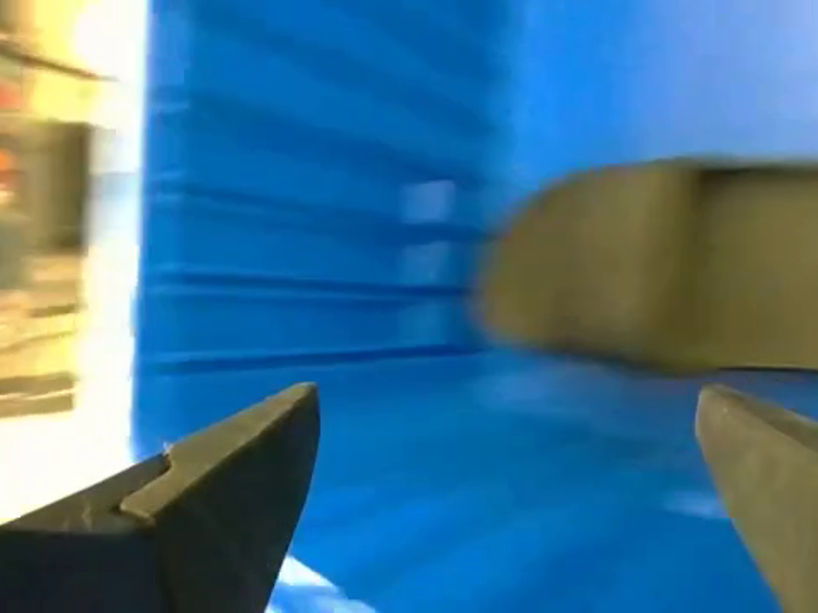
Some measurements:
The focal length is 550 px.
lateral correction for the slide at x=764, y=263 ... 10.7 cm to the right.
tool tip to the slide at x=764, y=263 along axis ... 11.1 cm.
